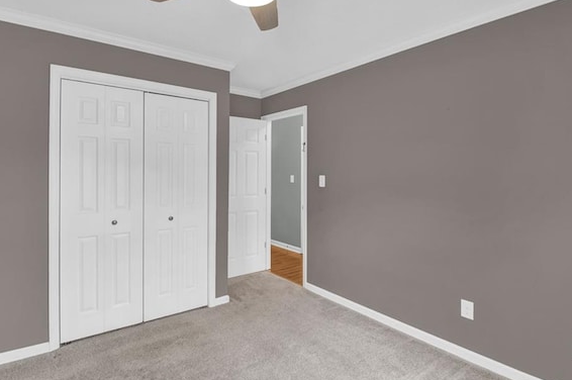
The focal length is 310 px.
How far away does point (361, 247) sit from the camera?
121 inches

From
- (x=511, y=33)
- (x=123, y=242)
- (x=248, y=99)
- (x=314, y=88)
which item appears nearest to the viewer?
(x=511, y=33)

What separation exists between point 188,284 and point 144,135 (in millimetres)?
1441

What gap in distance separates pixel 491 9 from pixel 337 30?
1018mm

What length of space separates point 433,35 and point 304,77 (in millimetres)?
1442

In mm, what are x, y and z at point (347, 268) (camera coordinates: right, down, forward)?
(606, 782, 3220)

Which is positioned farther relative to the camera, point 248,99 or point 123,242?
point 248,99

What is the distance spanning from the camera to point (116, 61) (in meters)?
2.52

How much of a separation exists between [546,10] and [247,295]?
334cm

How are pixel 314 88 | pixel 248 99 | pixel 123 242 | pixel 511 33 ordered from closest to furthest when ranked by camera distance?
pixel 511 33 → pixel 123 242 → pixel 314 88 → pixel 248 99

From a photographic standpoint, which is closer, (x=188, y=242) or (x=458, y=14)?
(x=458, y=14)

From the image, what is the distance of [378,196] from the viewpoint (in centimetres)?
293

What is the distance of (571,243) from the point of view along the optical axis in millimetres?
1911

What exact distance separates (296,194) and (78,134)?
11.4ft

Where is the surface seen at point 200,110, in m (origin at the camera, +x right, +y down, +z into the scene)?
(-0.83, -0.77, 2.99)

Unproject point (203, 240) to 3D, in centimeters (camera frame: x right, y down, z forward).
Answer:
(-81, 49, 308)

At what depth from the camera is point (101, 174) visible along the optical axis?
2.47m

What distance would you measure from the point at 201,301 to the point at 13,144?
6.66ft

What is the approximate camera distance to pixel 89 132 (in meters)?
2.40

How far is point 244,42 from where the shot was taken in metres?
2.64

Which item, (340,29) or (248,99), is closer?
(340,29)

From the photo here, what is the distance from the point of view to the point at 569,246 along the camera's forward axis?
1.92 metres

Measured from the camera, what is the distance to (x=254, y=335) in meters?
2.62
